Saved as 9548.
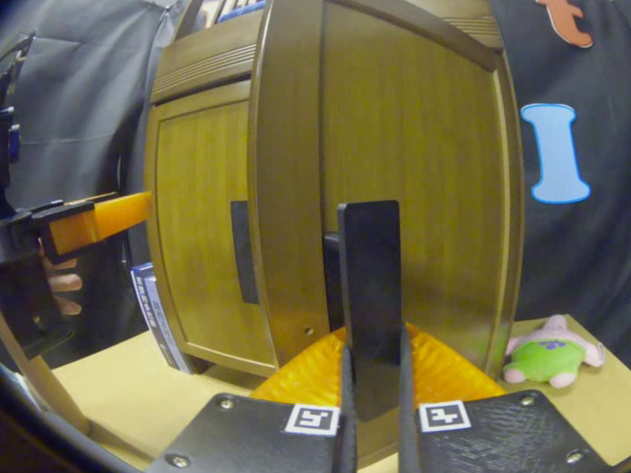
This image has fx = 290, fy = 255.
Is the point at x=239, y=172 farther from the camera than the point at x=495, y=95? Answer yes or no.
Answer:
yes
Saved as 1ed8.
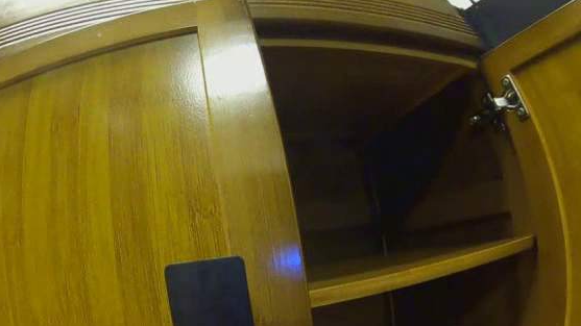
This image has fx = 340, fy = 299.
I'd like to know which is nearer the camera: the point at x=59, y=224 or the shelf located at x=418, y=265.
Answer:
the point at x=59, y=224
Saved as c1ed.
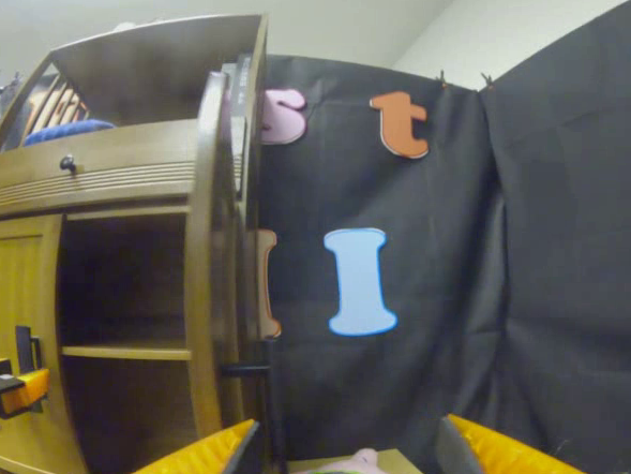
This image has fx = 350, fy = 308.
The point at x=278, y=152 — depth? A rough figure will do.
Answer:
0.95 m
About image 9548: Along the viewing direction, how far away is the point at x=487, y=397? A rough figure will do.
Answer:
0.07 m
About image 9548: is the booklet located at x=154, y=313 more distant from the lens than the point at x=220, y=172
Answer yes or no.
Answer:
yes
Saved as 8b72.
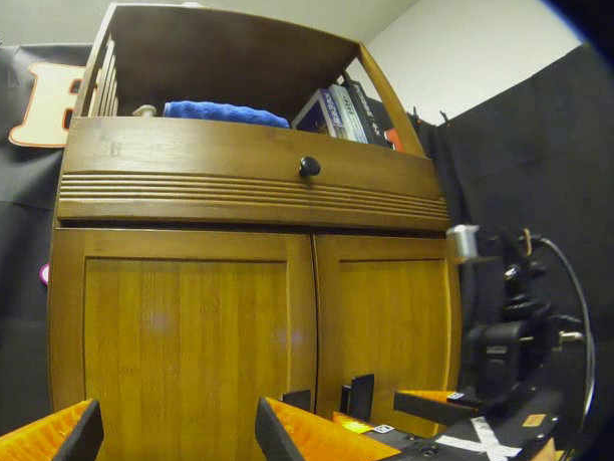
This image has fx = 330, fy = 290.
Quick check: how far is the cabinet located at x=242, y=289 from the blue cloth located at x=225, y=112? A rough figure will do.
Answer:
0.26 m
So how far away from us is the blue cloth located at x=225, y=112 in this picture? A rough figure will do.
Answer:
0.40 m
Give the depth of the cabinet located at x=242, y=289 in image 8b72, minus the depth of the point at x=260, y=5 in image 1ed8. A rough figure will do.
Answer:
0.06 m
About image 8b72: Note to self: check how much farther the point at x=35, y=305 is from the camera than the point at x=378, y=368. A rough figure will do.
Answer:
0.08 m
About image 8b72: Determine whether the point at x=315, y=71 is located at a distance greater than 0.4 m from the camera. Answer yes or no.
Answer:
yes
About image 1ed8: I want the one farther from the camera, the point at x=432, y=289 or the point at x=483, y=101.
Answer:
the point at x=432, y=289
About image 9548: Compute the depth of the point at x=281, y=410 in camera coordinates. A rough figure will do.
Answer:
0.08 m
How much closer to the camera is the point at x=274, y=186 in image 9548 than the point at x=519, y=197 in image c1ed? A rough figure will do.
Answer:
0.78 m
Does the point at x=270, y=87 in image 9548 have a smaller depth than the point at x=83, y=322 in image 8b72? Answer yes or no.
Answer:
yes
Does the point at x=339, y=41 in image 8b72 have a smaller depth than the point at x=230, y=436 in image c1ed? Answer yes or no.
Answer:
no
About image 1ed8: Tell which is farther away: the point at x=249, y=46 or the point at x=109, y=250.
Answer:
the point at x=249, y=46
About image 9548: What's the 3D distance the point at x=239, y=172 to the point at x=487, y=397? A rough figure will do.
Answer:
0.37 m
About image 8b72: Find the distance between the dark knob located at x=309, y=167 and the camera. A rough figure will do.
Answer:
0.37 m
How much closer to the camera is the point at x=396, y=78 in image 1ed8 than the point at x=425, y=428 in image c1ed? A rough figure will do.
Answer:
0.45 m
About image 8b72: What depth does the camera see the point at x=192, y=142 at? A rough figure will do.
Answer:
0.33 m
